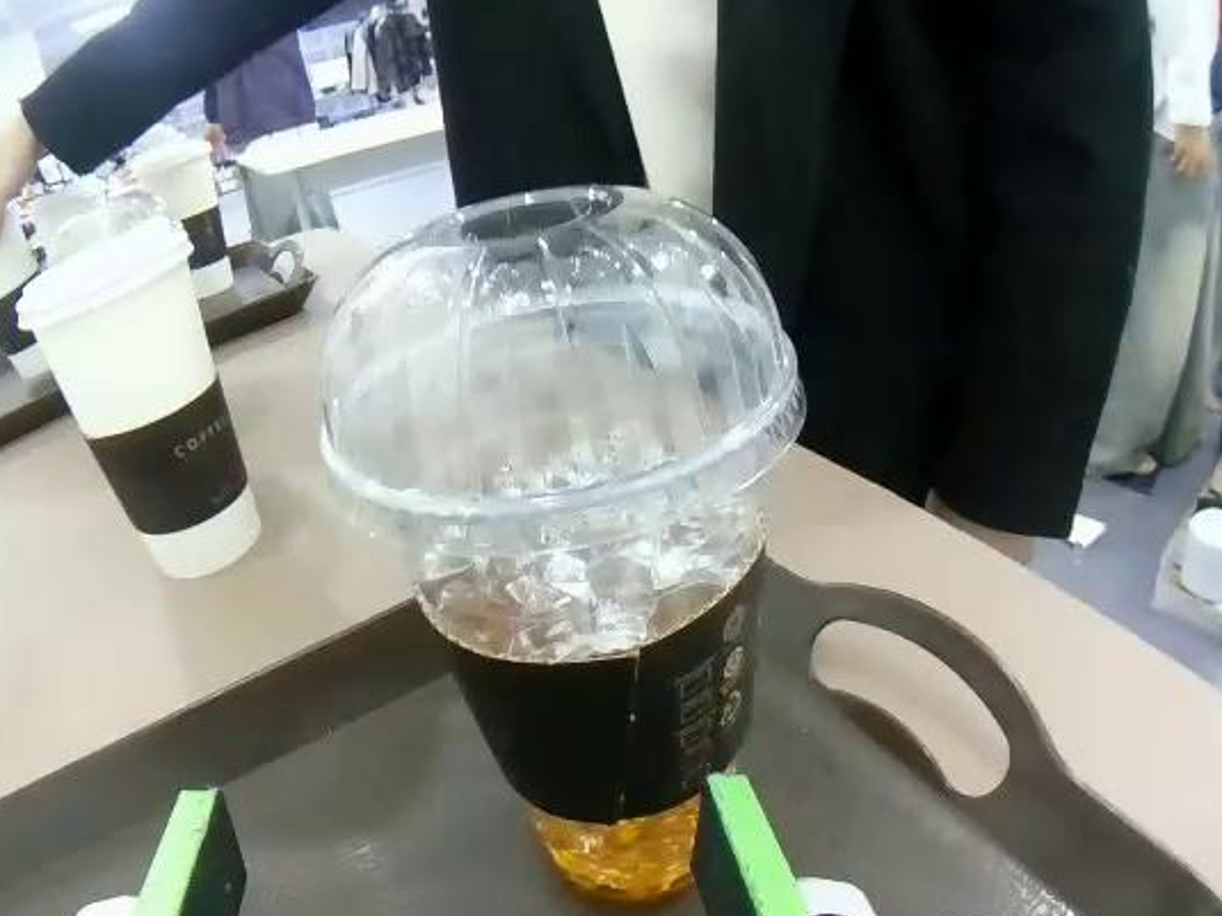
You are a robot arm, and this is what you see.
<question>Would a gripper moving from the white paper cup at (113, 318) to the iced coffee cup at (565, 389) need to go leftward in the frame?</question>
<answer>No.</answer>
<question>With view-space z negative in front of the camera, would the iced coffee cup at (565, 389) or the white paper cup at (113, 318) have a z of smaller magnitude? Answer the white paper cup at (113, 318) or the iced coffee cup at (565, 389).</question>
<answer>The iced coffee cup.</answer>
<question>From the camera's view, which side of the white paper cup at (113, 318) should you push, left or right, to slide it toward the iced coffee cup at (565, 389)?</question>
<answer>Left.</answer>
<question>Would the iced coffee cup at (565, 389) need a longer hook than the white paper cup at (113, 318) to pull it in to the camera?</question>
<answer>No.</answer>
